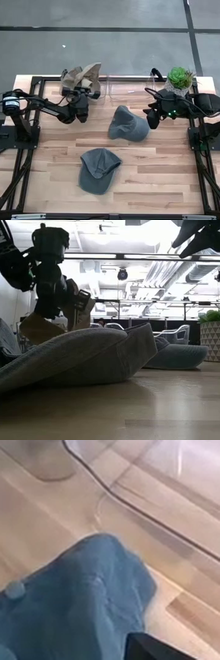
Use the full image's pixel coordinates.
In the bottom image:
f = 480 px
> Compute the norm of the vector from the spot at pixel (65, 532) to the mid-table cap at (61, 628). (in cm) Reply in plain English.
~11 cm
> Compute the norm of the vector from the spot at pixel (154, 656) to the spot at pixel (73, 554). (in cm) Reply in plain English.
~28 cm
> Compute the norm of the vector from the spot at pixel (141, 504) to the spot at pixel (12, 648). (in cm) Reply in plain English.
~17 cm
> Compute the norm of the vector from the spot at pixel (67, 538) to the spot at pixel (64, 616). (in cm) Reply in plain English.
~9 cm
